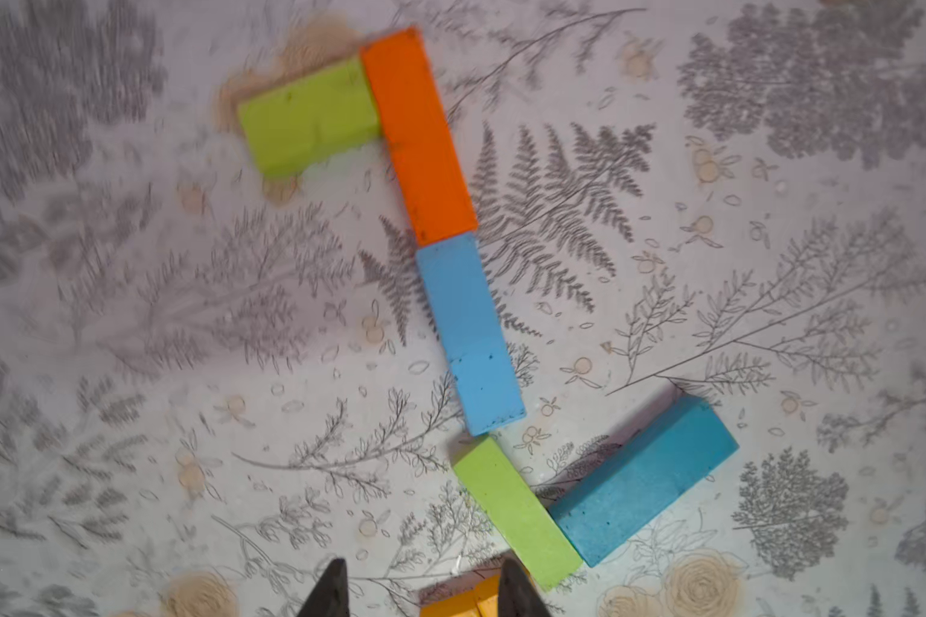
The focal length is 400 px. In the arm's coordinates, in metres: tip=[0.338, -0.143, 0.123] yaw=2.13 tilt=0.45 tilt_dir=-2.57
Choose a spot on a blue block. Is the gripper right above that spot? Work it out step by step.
Blue block: pixel (465, 314)
Spot straight below the gripper: (429, 447)
Error right in the image ≈ 0.018 m
Error up in the image ≈ 0.062 m
Image right, in the arm's axes = (cos(yaw), sin(yaw)) = (cos(2.13), sin(2.13)) = (-0.531, 0.848)
Image up, in the arm's axes = (-sin(yaw), cos(yaw)) = (-0.848, -0.531)
Move = error right * image right + error up * image up = 0.018 * (-0.531, 0.848) + 0.062 * (-0.848, -0.531) = (-0.062, -0.018) m
Target = tip + move = (0.338, -0.143) + (-0.062, -0.018) = (0.276, -0.161) m
Distance to move = sqrt((-0.062)^2 + (-0.018)^2) = 0.065 m
Lined up (within 0.02 m)? 0.065 >= 0.02, so no
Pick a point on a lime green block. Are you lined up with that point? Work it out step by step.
Lime green block: pixel (485, 470)
Spot straight below the gripper: (429, 447)
Error right in the image ≈ 0.027 m
Error up in the image ≈ -0.008 m
Image right, in the arm's axes = (cos(yaw), sin(yaw)) = (cos(2.13), sin(2.13)) = (-0.531, 0.848)
Image up, in the arm's axes = (-sin(yaw), cos(yaw)) = (-0.848, -0.531)
Move = error right * image right + error up * image up = 0.027 * (-0.531, 0.848) + (-0.008) * (-0.848, -0.531) = (-0.008, 0.027) m
Target = tip + move = (0.338, -0.143) + (-0.008, 0.027) = (0.330, -0.116) m
Distance to move = sqrt((-0.008)^2 + 0.027^2) = 0.028 m
Lined up (within 0.02 m)? 0.028 >= 0.02, so no
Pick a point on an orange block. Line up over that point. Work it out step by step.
Orange block: pixel (396, 66)
Spot straight below the gripper: (429, 447)
Error right in the image ≈ -0.014 m
Error up in the image ≈ 0.168 m
Image right, in the arm's axes = (cos(yaw), sin(yaw)) = (cos(2.13), sin(2.13)) = (-0.531, 0.848)
Image up, in the arm's axes = (-sin(yaw), cos(yaw)) = (-0.848, -0.531)
Move = error right * image right + error up * image up = -0.014 * (-0.531, 0.848) + 0.168 * (-0.848, -0.531) = (-0.135, -0.101) m
Target = tip + move = (0.338, -0.143) + (-0.135, -0.101) = (0.203, -0.244) m
Distance to move = sqrt((-0.135)^2 + (-0.101)^2) = 0.169 m
Already lined up (within 0.02 m)? 0.169 >= 0.02, so no
